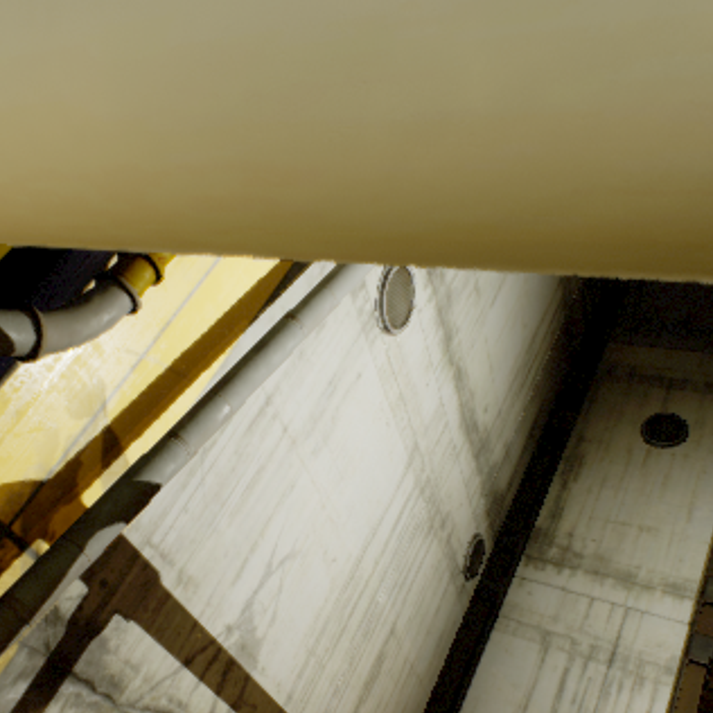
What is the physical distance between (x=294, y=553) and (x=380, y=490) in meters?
1.83

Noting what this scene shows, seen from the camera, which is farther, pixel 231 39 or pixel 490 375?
pixel 490 375

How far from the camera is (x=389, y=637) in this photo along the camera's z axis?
9493 mm

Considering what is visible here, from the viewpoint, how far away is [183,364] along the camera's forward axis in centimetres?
549

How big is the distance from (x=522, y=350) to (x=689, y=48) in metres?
12.6

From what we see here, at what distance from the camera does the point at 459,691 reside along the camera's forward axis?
11.4 metres

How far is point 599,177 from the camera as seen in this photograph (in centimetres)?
53

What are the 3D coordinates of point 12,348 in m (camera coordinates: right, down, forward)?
(-1.83, -0.02, 3.79)

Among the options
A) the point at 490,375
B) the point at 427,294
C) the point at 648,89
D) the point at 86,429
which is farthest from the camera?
the point at 490,375

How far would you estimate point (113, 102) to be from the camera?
682 mm

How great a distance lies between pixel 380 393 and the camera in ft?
27.4

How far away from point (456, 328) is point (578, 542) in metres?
5.34

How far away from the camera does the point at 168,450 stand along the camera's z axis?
15.6ft

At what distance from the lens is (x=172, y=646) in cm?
565

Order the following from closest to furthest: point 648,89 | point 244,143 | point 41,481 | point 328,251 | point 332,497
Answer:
point 648,89 < point 244,143 < point 328,251 < point 41,481 < point 332,497

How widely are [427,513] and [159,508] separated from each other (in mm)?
5440

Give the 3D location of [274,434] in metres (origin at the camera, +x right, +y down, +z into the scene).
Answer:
(-0.77, 0.75, 6.62)

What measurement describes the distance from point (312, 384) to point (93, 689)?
341cm

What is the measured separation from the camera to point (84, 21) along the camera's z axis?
653 millimetres

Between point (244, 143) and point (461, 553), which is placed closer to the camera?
point (244, 143)

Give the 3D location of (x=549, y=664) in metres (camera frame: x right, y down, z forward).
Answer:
(3.16, 5.08, 11.37)

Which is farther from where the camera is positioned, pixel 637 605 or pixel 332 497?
pixel 637 605

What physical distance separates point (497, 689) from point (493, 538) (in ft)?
8.86
